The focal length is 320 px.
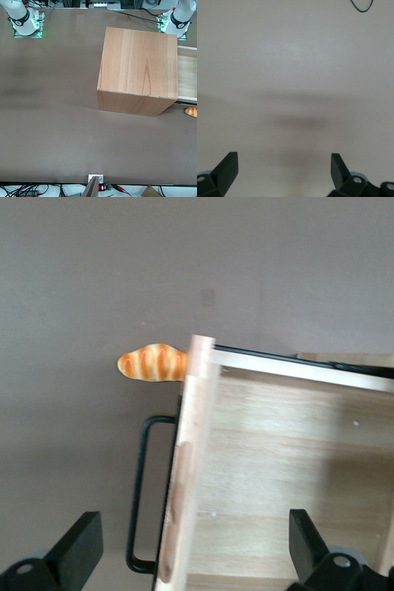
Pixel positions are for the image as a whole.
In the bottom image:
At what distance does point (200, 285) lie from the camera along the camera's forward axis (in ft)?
1.80

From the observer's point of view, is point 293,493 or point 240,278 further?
point 240,278

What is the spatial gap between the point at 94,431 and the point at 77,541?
464 millimetres

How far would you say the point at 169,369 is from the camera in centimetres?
53.2

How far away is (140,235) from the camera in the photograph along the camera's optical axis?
532mm

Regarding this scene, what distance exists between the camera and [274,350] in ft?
1.88

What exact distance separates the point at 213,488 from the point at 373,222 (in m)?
0.55

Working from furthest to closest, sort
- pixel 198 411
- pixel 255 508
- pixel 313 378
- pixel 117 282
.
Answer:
pixel 117 282
pixel 255 508
pixel 313 378
pixel 198 411

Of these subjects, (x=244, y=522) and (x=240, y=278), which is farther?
(x=240, y=278)

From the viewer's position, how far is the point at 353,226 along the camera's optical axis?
0.55m

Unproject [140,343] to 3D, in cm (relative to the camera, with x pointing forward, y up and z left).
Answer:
(55.4, 8.6, 9.7)

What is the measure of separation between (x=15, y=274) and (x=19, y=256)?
2.7cm

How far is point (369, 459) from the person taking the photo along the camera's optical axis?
388mm

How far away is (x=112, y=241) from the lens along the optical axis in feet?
1.74

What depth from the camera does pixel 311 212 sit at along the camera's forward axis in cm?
54.6

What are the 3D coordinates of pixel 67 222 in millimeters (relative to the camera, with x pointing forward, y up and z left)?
(523, 273, 205)

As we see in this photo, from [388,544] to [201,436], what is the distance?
0.20m
